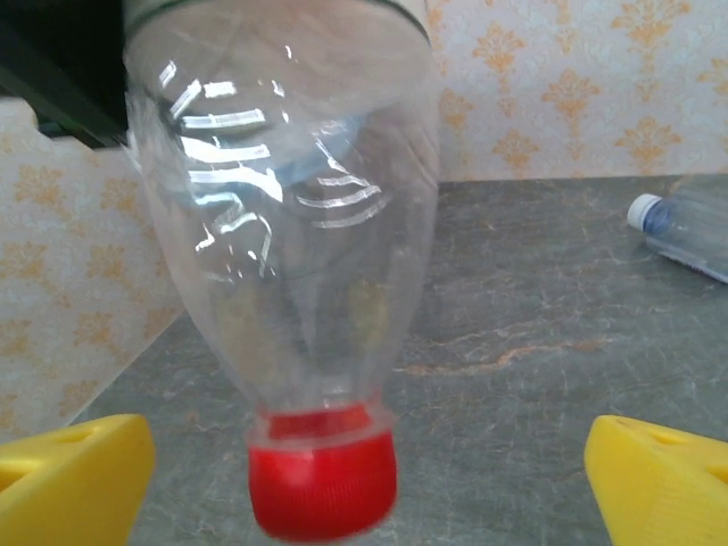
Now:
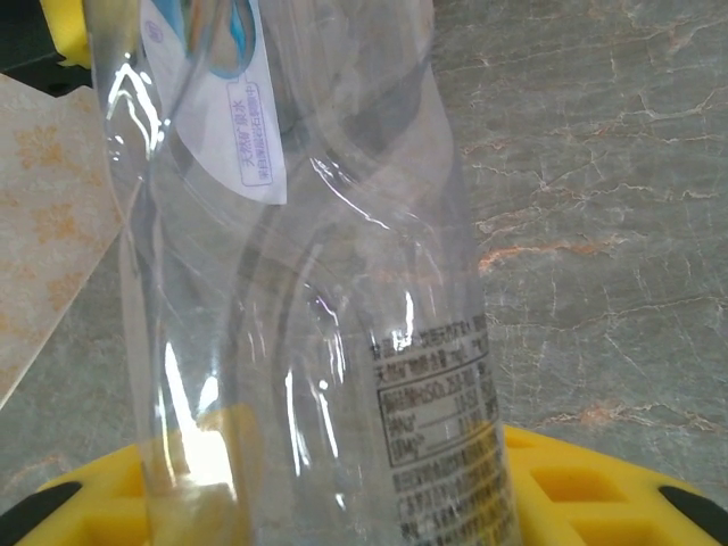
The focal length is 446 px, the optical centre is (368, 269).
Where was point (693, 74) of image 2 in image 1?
[640, 238]
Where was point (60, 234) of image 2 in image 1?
[93, 340]
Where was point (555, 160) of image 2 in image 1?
[552, 288]
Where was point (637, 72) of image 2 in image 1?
[602, 236]
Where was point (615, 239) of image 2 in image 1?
[606, 339]
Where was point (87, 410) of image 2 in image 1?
hidden
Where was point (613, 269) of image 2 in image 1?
[608, 359]
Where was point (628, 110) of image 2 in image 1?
[600, 258]
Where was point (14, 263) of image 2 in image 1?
[44, 360]
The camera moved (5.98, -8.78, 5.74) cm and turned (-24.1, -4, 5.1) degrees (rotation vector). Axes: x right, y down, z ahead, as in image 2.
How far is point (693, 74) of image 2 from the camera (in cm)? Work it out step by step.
Same point in image 1: (640, 238)
Lens distortion: small
Without the rotation = (640, 238) rotated by (24.1, 4, -5.1) degrees = (716, -9)
Disparity in y = -9 - 74 = -83 px
Pixels from centre = -9 - 269 = -278 px
Depth = (focal length * move down - pixels from centre * move ahead) / disparity = (446 * (-8.78) - (-278) * 5.74) / (-83) = (-3915.88 - (-1595.72)) / (-83) = -2320.16 / (-83) = 28.0 cm
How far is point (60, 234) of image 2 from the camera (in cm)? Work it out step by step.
Same point in image 1: (93, 340)
Lens distortion: small
Without the rotation = (93, 340) rotated by (24.1, 4, -5.1) degrees = (130, 173)
Disparity in x = 130 - 60 = 70 px
Pixels from centre = 130 - 368 = -238 px
Depth = (focal length * move right - pixels from centre * move ahead) / disparity = (446 * 5.98 - (-238) * 5.74) / 70 = (2667.08 - (-1366.12)) / 70 = 4033.2 / 70 = 57.6 cm
